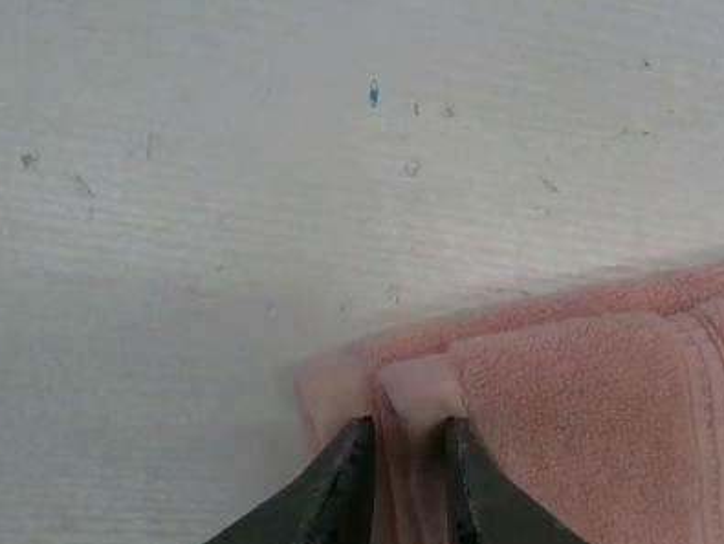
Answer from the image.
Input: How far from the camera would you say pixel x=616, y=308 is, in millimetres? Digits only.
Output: 168
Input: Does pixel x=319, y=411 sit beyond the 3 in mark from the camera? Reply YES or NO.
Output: YES.
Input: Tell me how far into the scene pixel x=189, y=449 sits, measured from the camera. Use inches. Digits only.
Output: 6.5
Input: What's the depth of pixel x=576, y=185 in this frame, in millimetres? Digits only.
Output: 173
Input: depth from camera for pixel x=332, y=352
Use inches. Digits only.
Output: 6.6
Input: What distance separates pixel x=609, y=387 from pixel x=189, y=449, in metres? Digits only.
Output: 0.096
